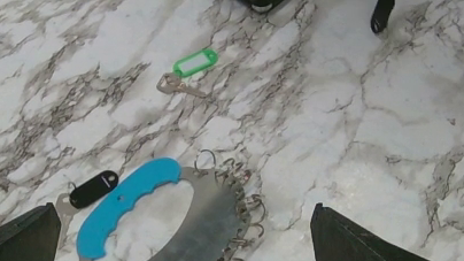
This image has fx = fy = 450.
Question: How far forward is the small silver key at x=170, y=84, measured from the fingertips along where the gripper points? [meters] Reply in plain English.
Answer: The remaining forward travel before the fingers are even with the small silver key at x=170, y=84 is 0.278 m.

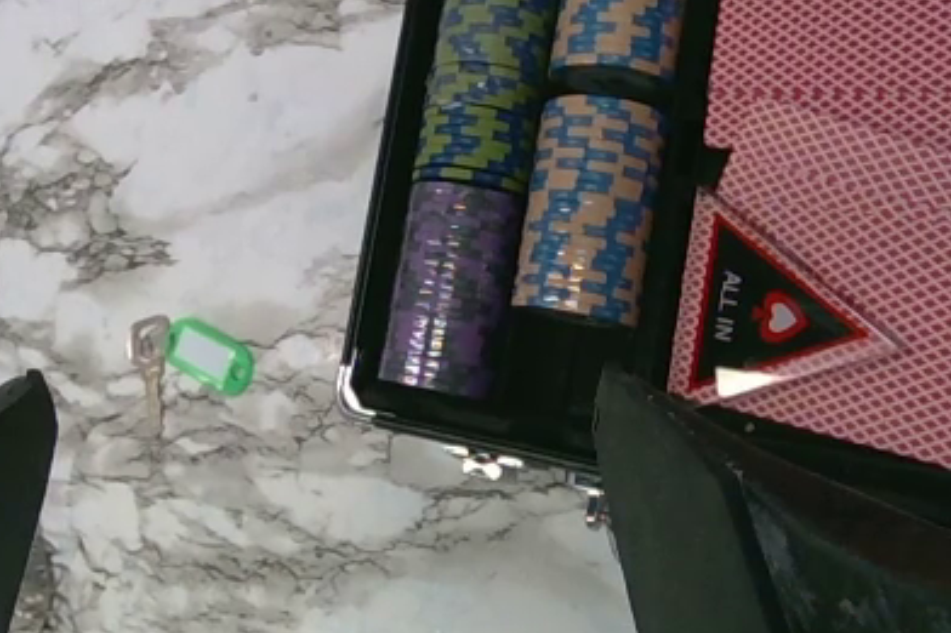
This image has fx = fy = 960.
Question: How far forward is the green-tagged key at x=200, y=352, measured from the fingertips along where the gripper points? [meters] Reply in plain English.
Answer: The remaining forward travel before the fingers are even with the green-tagged key at x=200, y=352 is 0.158 m.

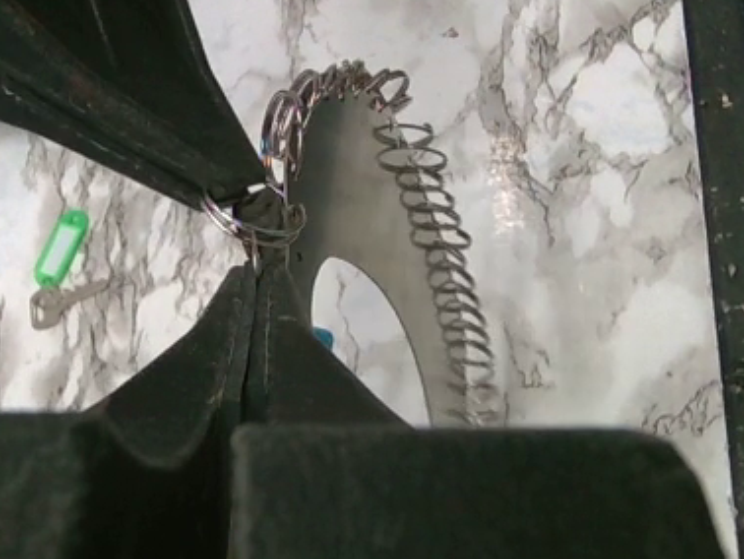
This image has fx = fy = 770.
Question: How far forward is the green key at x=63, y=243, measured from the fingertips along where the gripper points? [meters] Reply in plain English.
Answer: The remaining forward travel before the fingers are even with the green key at x=63, y=243 is 0.187 m.

